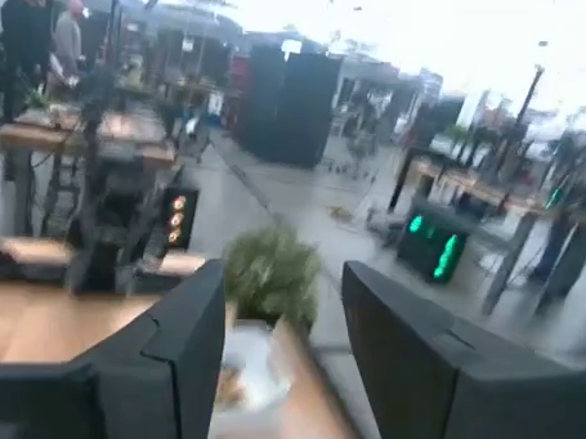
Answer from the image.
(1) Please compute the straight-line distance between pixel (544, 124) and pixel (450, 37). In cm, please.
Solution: 127.4
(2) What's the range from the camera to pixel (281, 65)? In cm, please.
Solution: 491.6
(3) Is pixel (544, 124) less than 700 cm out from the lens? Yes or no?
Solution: yes
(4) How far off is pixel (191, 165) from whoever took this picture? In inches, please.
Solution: 200.9
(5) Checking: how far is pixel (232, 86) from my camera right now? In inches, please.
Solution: 194.7
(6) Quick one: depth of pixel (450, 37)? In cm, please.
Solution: 451.9
